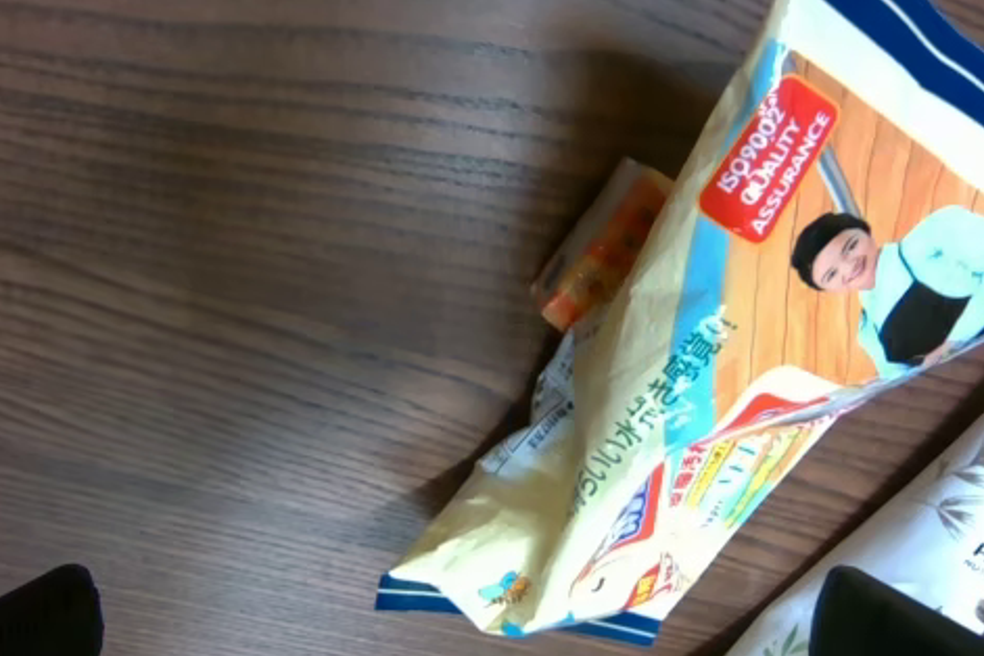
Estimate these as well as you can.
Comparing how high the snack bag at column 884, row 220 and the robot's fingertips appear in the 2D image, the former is higher.
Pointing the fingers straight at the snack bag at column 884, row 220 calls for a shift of 9.5cm to the right and 3.7cm up.
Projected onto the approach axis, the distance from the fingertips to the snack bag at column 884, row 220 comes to 7.3cm.
